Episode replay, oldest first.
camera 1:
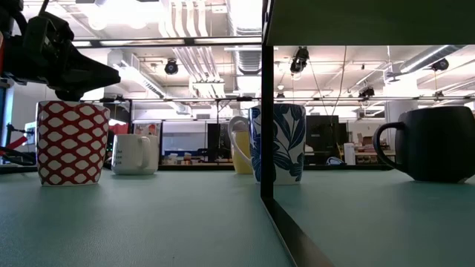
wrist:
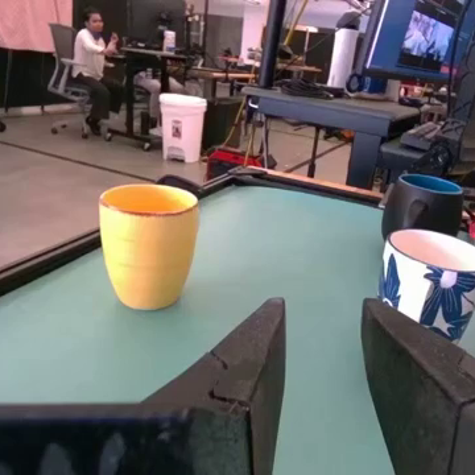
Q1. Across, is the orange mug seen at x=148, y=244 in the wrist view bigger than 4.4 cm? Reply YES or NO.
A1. YES

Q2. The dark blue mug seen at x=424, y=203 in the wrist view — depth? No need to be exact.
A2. 46 cm

